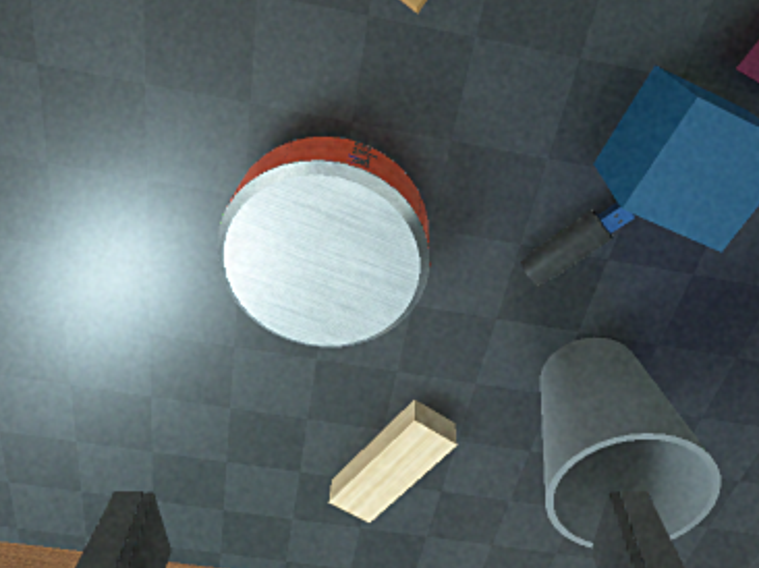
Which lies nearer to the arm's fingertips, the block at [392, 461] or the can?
closer: the can
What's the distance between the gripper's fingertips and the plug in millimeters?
Around 190 mm, I'd say.
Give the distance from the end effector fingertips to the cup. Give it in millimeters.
I'd put it at 175 mm.
